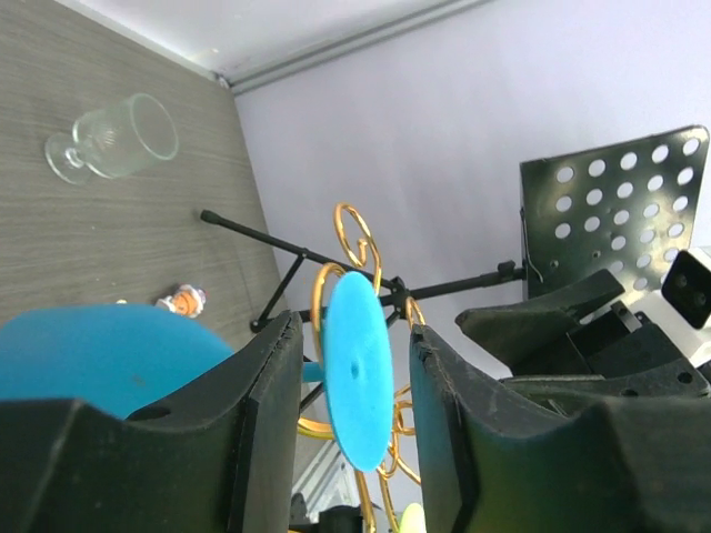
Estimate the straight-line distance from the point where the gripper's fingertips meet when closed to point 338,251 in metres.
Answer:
0.801

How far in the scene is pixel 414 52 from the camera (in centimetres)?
87.7

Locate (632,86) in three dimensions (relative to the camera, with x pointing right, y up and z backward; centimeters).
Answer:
(46.7, 30.5, -79.1)

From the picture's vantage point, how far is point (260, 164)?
97.2 cm

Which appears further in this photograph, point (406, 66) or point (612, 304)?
point (406, 66)

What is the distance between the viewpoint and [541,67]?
0.825 m

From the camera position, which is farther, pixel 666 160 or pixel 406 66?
pixel 406 66

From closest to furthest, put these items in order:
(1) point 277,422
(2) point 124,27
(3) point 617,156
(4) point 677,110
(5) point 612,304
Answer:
(1) point 277,422
(5) point 612,304
(3) point 617,156
(2) point 124,27
(4) point 677,110

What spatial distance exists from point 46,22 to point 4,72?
0.104m

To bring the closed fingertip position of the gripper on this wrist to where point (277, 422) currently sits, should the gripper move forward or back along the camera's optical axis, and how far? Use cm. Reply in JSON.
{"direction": "back", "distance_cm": 5.0}

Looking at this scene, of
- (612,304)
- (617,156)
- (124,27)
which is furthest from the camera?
(124,27)

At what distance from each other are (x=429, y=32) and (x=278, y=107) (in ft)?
1.047

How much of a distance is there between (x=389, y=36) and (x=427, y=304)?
1.642 feet

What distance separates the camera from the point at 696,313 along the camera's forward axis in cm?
30.4

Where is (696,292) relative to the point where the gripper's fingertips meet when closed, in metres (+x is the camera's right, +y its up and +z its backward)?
(0.220, 0.002, -0.154)

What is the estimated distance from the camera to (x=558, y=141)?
2.722 feet

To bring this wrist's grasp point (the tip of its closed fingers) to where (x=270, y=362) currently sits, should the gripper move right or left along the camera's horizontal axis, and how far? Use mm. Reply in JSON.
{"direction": "left", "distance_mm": 18}

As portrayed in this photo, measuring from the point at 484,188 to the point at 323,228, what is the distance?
31.6cm

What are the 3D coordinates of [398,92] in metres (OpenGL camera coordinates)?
(0.080, 0.324, -0.891)

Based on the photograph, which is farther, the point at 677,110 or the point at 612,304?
the point at 677,110

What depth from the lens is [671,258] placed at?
2.333ft

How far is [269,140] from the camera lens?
0.963 m

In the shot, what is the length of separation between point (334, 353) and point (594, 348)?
24.7 centimetres

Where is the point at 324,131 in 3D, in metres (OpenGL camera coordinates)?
(-0.059, 0.262, -0.933)

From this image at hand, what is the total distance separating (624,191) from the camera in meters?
0.642

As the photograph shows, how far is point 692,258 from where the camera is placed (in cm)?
30.5

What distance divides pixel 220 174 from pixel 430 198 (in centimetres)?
37.7
